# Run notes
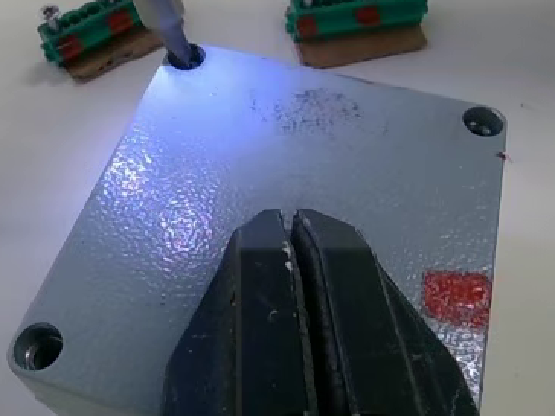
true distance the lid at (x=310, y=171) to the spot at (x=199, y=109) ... 0.027 metres.
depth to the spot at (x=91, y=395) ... 0.091 metres.
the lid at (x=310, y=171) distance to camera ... 0.116 metres.
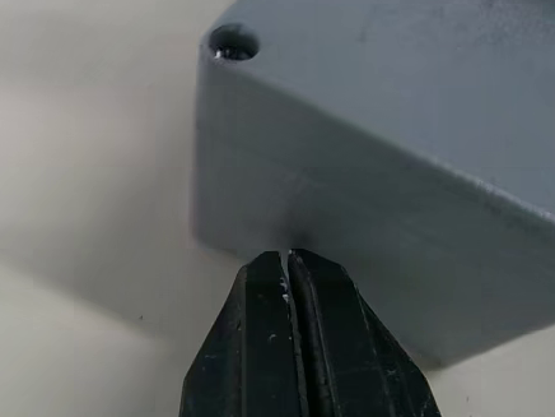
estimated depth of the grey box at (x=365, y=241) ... 0.085 metres.
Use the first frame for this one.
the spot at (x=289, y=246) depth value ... 0.086 metres.
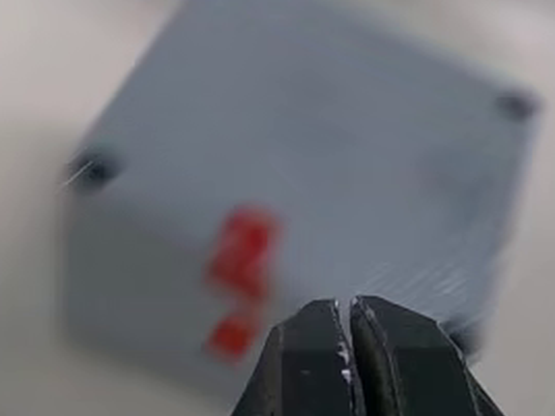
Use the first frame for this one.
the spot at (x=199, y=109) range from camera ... 0.123 metres.
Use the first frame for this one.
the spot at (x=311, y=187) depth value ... 0.114 metres.
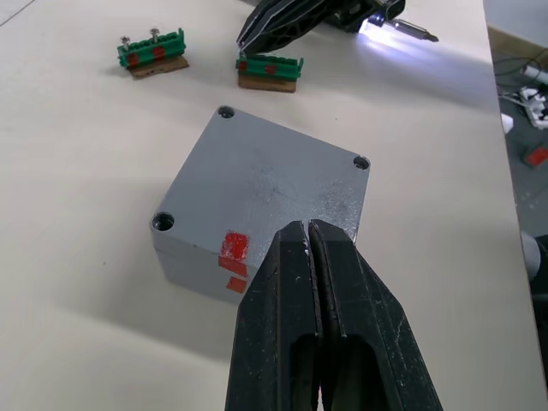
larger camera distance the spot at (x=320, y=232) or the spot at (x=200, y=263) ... The spot at (x=200, y=263).
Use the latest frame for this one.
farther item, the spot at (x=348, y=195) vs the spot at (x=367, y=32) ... The spot at (x=367, y=32).
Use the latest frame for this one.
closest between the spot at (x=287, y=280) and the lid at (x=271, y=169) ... The spot at (x=287, y=280).
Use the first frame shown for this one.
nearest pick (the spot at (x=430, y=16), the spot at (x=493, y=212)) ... The spot at (x=493, y=212).
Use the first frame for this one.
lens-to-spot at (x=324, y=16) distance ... 0.192 metres.
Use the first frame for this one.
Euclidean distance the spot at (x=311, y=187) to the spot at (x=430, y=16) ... 0.121 metres.
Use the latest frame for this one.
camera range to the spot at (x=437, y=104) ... 0.272 metres.
